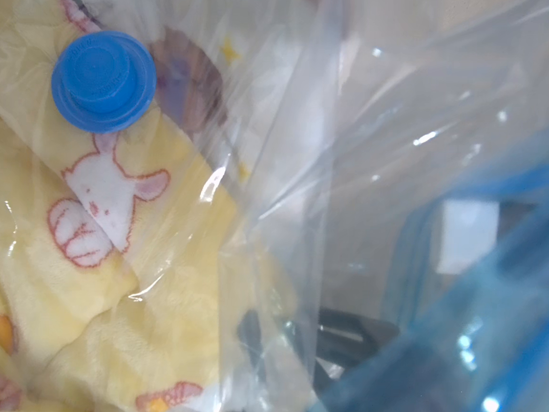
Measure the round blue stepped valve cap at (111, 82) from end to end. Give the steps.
Physical size ≈ 4.8 cm
Endpoints: (51, 82), (156, 82)
Size in the image = 156 - 51 = 105 px
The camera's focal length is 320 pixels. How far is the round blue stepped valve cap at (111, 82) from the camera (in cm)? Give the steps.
Depth = focal length * physical size / size in the image = 320 * 4.8 / 105 = 14.6 cm
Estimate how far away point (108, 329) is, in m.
0.181
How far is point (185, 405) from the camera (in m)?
0.190
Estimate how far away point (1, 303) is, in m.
0.170
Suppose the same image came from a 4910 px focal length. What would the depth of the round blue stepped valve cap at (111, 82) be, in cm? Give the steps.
Depth = focal length * physical size / size in the image = 4910 * 4.8 / 105 = 224.5 cm
